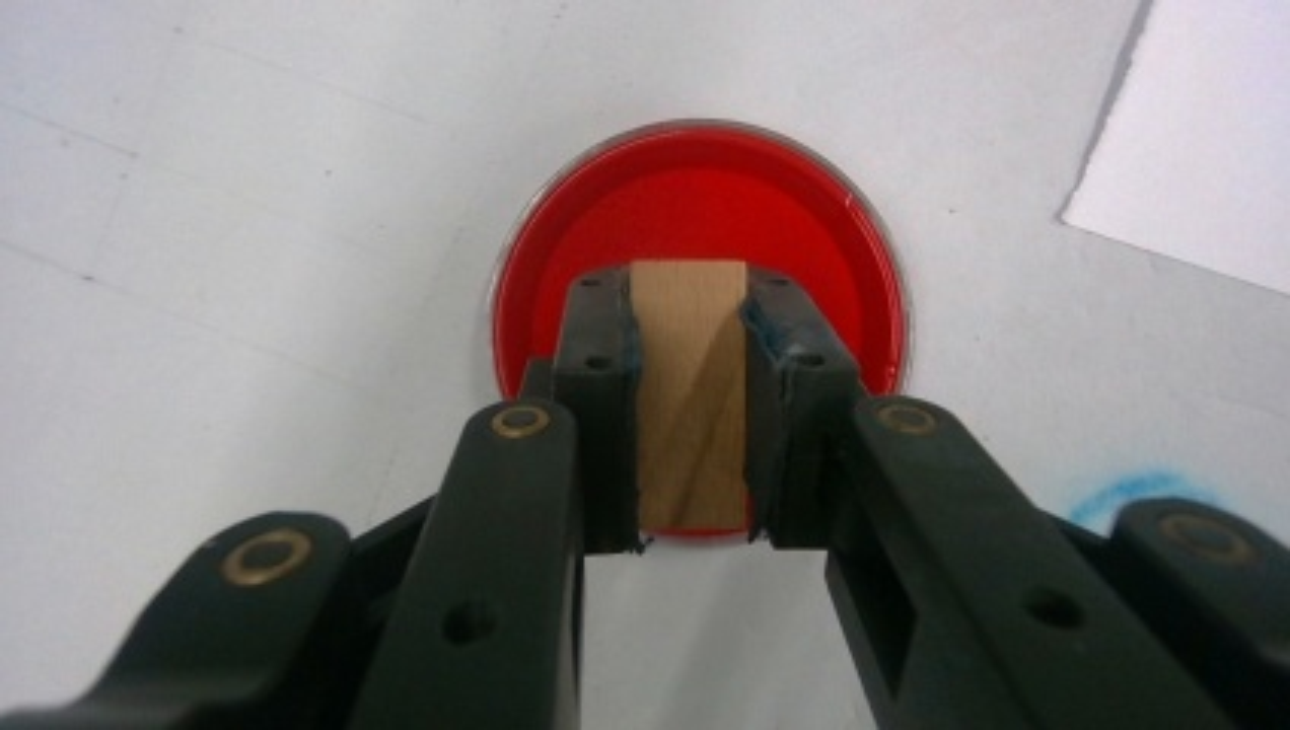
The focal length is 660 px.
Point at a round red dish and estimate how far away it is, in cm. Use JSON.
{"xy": [701, 190], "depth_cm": 12.4}
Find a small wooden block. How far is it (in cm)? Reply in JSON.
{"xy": [692, 399], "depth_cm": 8.5}
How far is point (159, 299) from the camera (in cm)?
15.0
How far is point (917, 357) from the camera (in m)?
0.133
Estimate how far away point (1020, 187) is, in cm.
13.0
